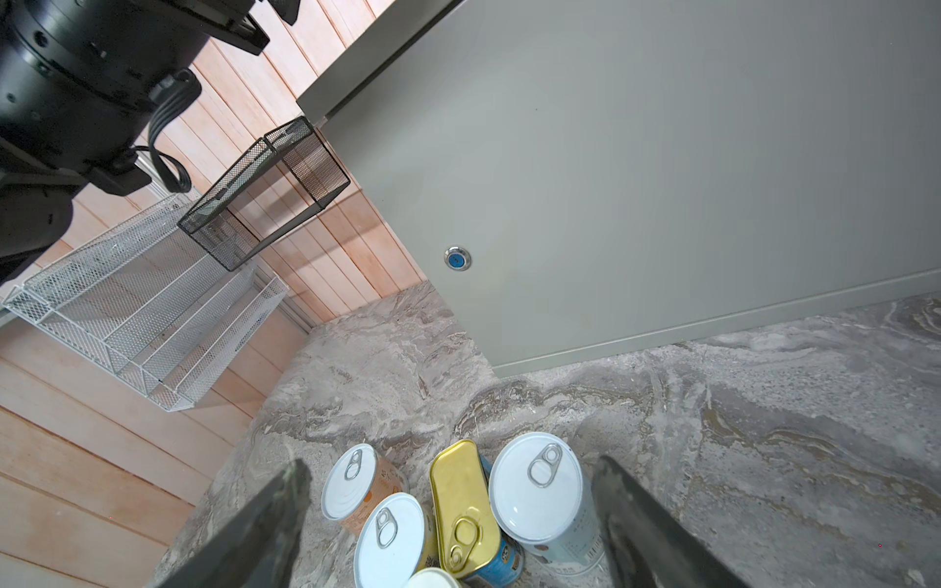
Query: How much should the claw move across and up or down to aim at the white-topped can located at (x=364, y=478)?
a: 86 mm to the left, 239 mm up b: 86 mm to the right, 239 mm up c: 86 mm to the left, 239 mm down d: 86 mm to the right, 239 mm down
Result: c
Query: Quick check: fingertips to the white-topped can located at (x=364, y=478), along the approach axis, how far?
a: 86 mm b: 608 mm c: 317 mm d: 166 mm
Result: d
